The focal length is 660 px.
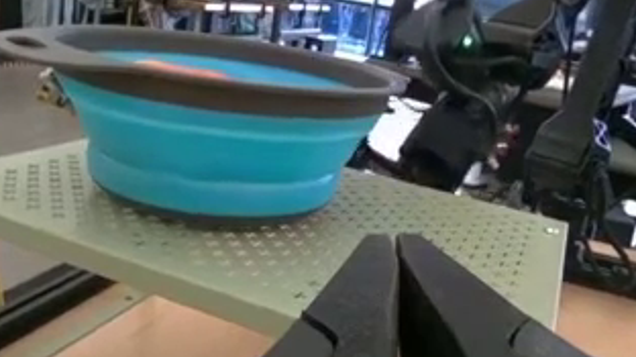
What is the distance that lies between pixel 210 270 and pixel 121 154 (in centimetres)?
7.5

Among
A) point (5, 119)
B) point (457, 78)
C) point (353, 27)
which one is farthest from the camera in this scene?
point (353, 27)

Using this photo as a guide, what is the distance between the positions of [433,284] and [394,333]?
0.01 metres

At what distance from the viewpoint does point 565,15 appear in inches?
23.80

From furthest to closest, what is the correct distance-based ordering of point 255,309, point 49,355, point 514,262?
point 49,355, point 514,262, point 255,309

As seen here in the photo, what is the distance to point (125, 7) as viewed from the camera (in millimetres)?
4950

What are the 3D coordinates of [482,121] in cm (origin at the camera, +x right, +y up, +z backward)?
(14.0, 4.9, -55.9)

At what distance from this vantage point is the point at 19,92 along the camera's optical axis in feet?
15.64

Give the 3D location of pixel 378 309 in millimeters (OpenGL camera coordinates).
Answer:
(7, -15, -78)

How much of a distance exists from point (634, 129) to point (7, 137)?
3.50m

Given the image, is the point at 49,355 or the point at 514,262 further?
the point at 49,355

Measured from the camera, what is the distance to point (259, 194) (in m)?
0.32

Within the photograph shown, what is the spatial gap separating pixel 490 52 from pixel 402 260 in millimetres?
519

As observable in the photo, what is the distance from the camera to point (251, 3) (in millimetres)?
4931

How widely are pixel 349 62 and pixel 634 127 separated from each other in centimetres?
90.4

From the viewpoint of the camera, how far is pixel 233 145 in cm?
29.9

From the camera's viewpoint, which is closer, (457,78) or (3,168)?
(3,168)

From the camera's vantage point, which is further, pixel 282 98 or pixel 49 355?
pixel 49 355

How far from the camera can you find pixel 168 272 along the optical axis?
0.913ft

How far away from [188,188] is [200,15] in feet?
16.31

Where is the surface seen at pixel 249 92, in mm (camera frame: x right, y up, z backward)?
(-29, 37, -282)

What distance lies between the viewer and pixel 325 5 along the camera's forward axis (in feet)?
15.94

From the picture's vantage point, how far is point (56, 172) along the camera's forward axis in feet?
1.22
